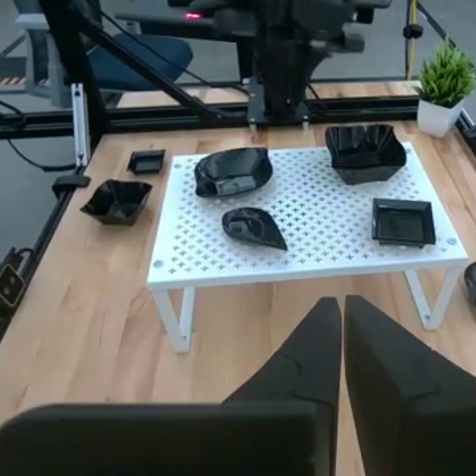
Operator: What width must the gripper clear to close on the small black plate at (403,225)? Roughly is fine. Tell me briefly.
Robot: Best guess: 6 centimetres.
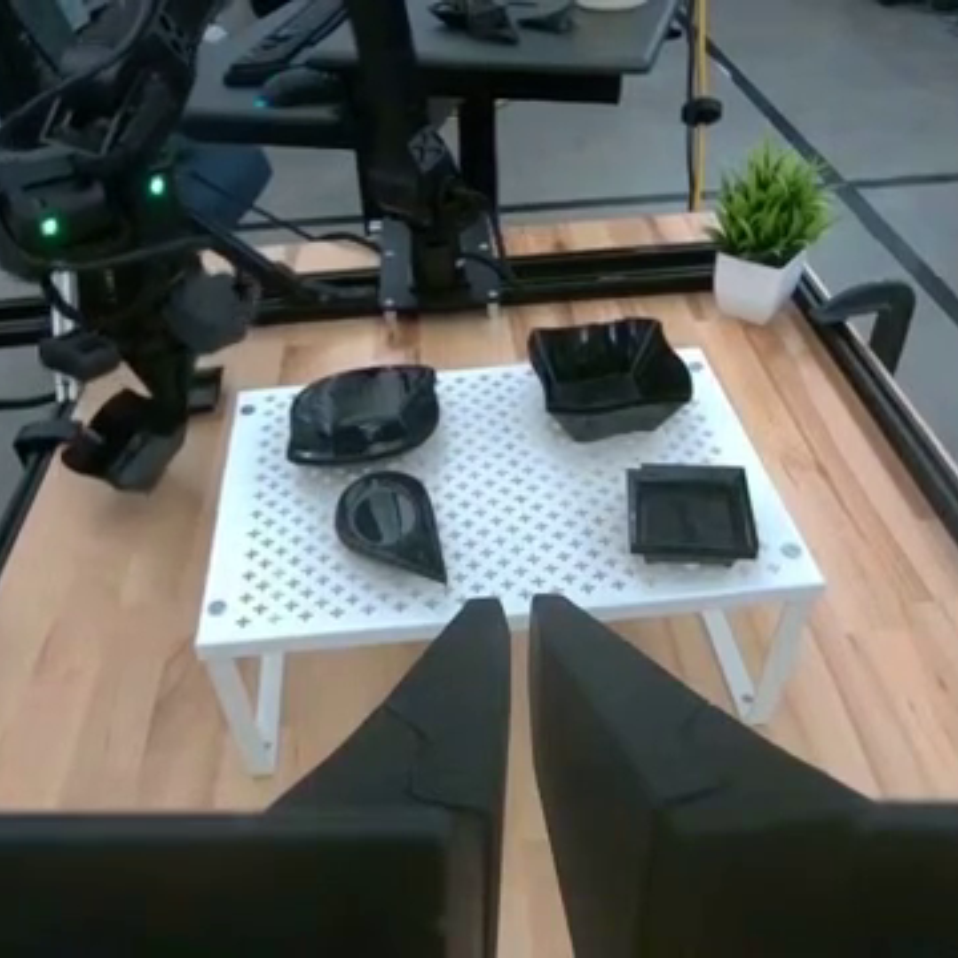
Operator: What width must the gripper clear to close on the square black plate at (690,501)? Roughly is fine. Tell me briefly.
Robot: Best guess: 6 centimetres.
